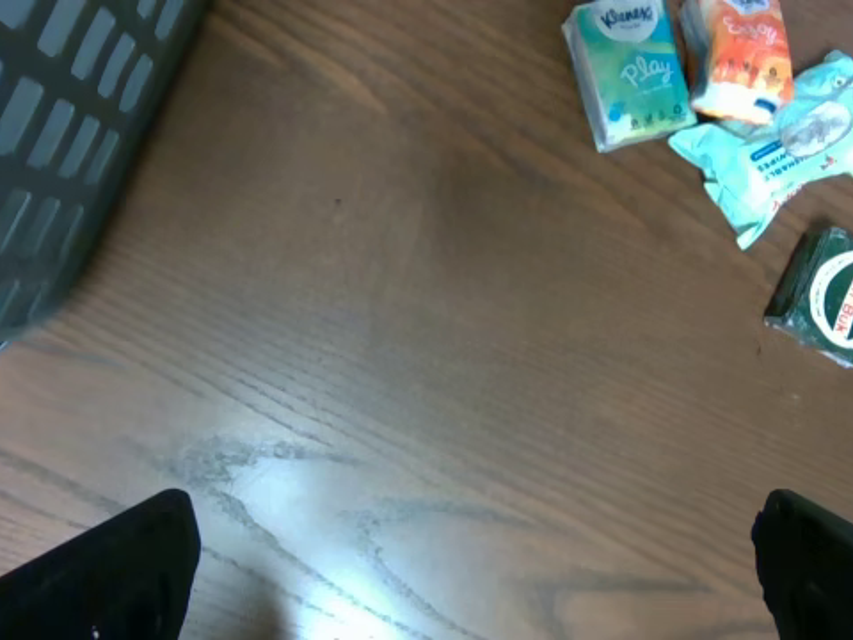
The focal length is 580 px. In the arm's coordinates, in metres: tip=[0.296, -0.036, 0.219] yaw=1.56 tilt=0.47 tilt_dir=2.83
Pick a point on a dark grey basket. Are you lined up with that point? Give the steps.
Dark grey basket: pixel (34, 77)
Where the gripper would land: (409, 377)
Gap right in the image ≈ -0.126 m
Gap up in the image ≈ 0.110 m
Image right, in the arm's axes = (cos(yaw), sin(yaw)) = (cos(1.56), sin(1.56)) = (0.011, 1.000)
Image up, in the arm's axes = (-sin(yaw), cos(yaw)) = (-1.000, 0.011)
Move = gap right · image right + gap up · image up = -0.126 · (0.011, 1.000) + 0.110 · (-1.000, 0.011) = (-0.111, -0.125) m
Target = tip + move = (0.296, -0.036) + (-0.111, -0.125) = (0.185, -0.161) m
Distance to move = √((-0.111)² + (-0.125)²) = 0.167 m
Lined up (within 0.02 m)? 0.167 ≥ 0.02, so no
